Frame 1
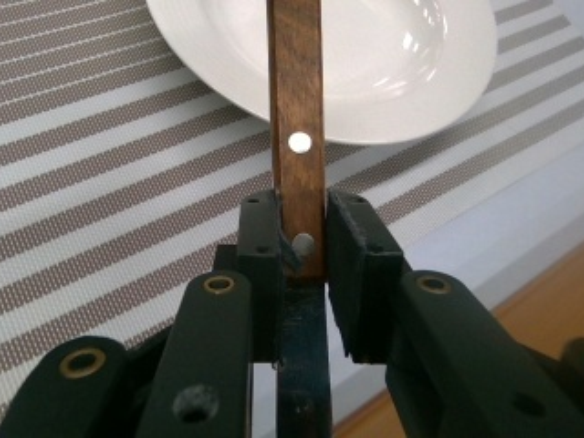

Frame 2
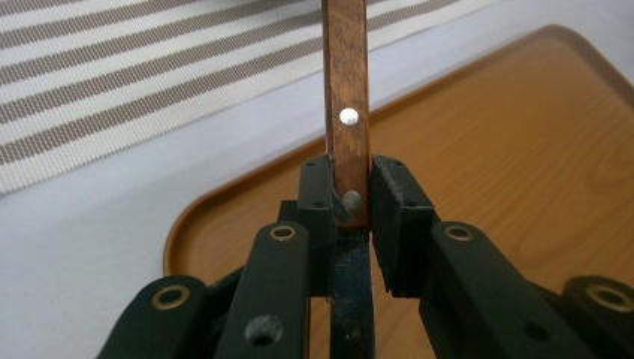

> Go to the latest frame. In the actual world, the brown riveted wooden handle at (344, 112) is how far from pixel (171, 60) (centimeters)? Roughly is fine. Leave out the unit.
15
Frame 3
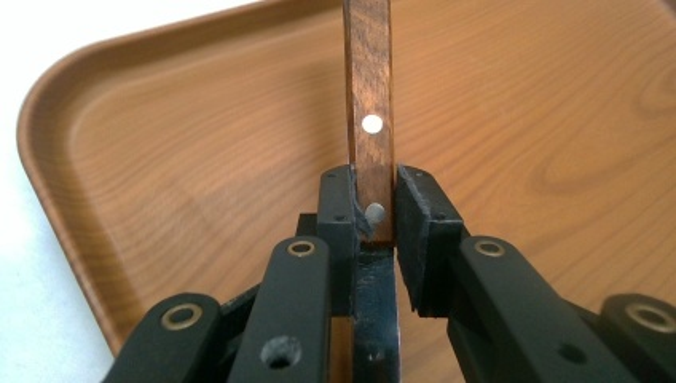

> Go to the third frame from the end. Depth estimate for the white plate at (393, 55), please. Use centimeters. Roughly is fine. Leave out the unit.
26
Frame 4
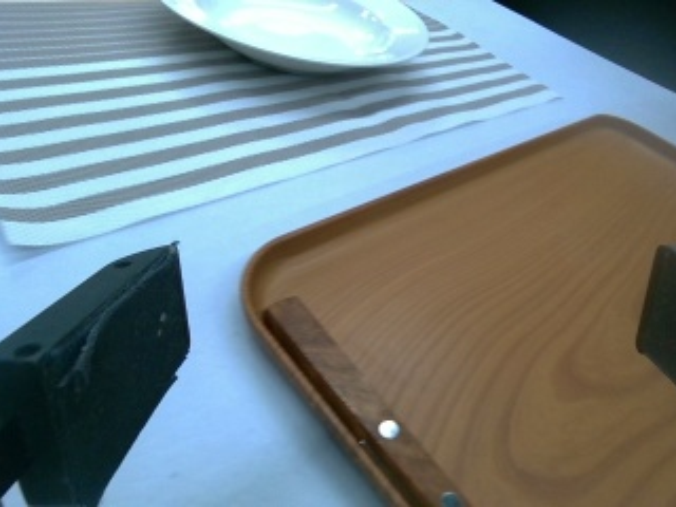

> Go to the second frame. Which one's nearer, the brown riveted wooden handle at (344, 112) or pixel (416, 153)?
brown riveted wooden handle at (344, 112)
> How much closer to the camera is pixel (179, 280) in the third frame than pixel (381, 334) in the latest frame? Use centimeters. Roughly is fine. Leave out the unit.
8
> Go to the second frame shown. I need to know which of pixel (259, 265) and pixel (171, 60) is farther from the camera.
pixel (171, 60)
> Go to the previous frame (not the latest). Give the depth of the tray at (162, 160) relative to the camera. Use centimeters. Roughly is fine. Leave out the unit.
12
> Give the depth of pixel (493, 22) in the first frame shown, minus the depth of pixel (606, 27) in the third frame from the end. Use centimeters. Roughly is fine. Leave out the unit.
-8
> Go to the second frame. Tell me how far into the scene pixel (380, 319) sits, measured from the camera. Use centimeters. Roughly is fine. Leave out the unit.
17
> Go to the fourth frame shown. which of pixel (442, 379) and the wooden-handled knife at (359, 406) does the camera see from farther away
pixel (442, 379)
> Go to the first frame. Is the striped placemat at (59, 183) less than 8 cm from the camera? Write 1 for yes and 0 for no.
0
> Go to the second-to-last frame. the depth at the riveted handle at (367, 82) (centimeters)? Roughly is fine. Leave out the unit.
10
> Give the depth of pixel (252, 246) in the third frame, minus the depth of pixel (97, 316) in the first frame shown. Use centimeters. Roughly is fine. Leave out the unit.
-5
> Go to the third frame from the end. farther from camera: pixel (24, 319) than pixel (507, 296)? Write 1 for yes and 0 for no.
1
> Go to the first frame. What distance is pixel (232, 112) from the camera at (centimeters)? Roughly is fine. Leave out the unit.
22
